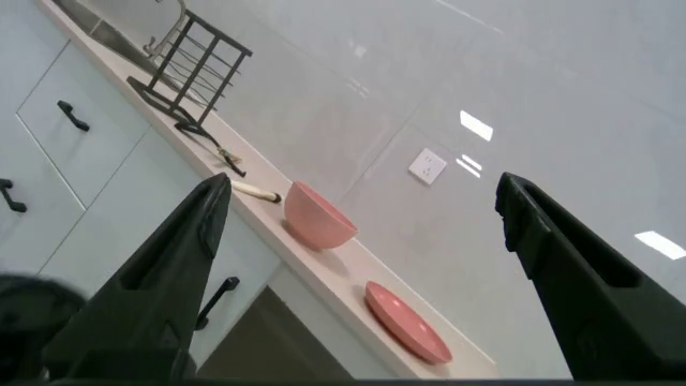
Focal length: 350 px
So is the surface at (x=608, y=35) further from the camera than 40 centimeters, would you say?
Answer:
yes
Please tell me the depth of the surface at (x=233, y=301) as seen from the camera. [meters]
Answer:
about 0.530 meters
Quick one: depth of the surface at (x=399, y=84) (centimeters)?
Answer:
about 112.7 centimeters
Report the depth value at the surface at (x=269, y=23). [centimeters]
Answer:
about 133.7 centimeters
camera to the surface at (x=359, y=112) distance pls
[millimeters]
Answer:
about 1159 millimeters
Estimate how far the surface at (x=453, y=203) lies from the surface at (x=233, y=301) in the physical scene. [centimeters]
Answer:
about 70.9 centimeters
